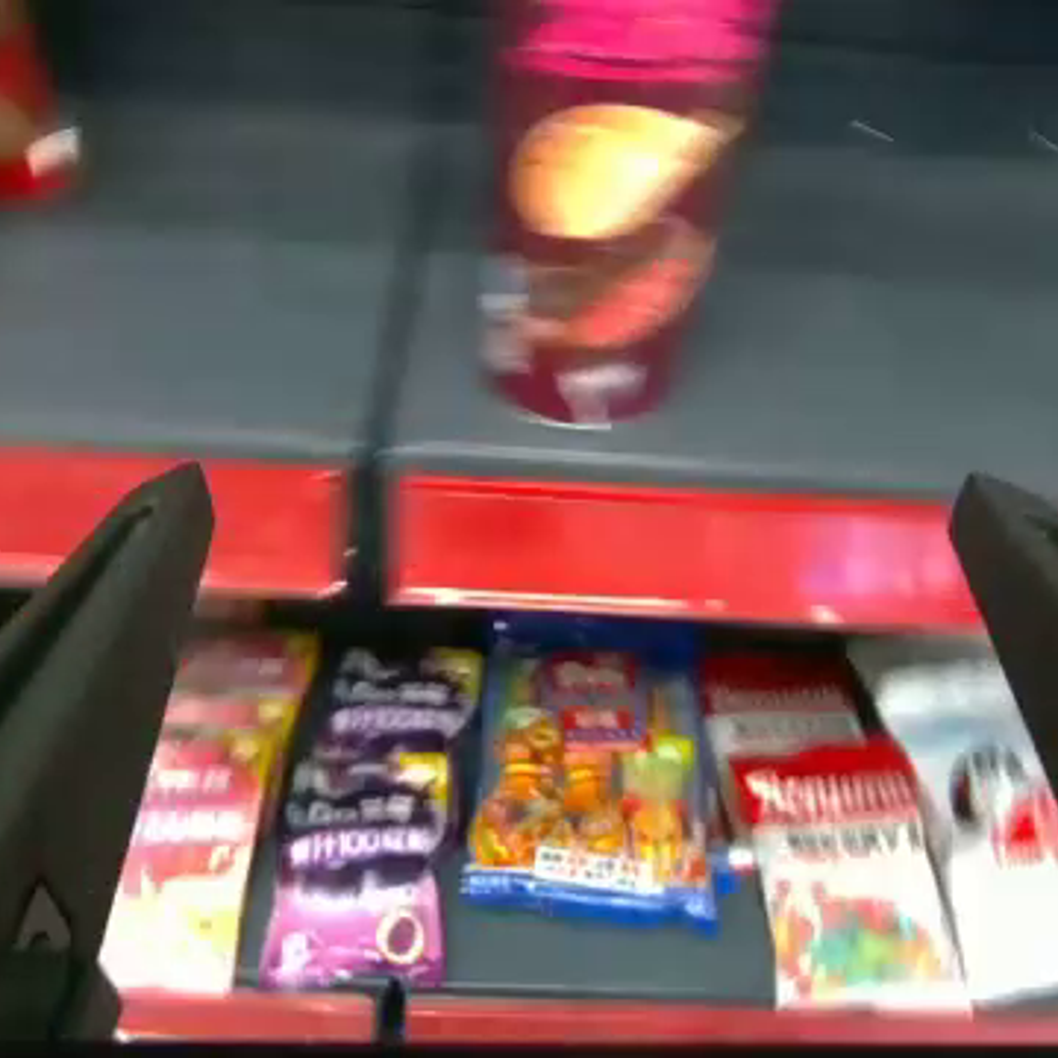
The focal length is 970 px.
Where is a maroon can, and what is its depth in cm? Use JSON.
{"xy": [624, 72], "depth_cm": 24.3}
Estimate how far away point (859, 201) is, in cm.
47.1
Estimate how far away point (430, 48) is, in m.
0.497
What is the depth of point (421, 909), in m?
0.599
